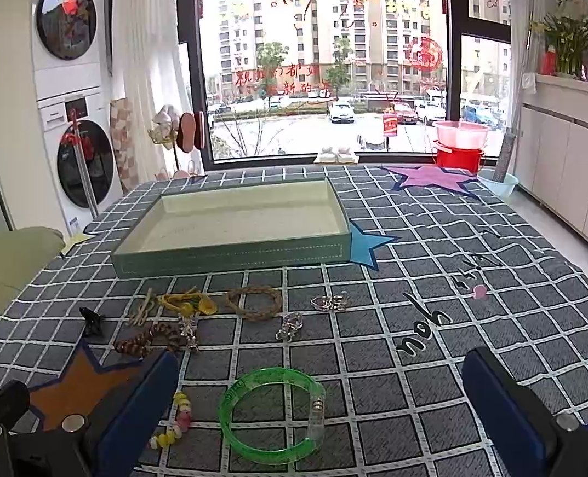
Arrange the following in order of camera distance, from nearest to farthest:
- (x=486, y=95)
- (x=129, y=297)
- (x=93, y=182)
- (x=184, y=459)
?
1. (x=184, y=459)
2. (x=129, y=297)
3. (x=93, y=182)
4. (x=486, y=95)

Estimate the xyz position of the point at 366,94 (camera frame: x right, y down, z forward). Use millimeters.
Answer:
(470, -972, 2083)

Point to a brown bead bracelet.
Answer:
[147,341]

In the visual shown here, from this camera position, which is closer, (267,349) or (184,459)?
(184,459)

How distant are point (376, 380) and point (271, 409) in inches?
3.12

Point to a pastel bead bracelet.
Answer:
[177, 420]

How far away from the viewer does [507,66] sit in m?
1.798

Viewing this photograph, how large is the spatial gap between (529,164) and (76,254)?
2335 millimetres

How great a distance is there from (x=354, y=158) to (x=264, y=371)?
195.3 cm

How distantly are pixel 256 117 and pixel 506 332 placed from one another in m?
2.224

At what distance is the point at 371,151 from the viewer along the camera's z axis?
7.379ft

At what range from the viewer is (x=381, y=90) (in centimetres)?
205.9

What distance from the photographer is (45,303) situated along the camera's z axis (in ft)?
1.115

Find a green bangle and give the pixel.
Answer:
(273,415)

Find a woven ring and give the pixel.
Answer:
(254,301)

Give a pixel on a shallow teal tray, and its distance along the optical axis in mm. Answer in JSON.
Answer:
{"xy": [229, 254], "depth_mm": 367}

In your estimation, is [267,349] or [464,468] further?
[267,349]

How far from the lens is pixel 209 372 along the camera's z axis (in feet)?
0.809

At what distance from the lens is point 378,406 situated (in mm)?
206

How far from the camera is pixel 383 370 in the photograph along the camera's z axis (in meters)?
0.235

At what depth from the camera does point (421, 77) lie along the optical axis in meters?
1.978

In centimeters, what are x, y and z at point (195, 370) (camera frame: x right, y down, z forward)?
(-8.1, 10.5, 24.9)
